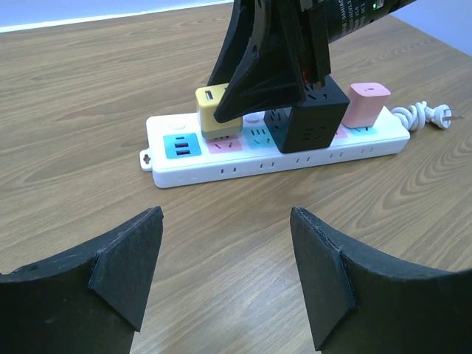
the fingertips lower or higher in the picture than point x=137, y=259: higher
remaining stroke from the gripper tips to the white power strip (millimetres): 108
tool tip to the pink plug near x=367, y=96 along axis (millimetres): 178
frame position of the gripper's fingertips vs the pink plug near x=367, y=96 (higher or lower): lower
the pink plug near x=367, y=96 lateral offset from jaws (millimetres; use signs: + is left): -143
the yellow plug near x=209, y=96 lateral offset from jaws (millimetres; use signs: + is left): 19
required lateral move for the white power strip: left
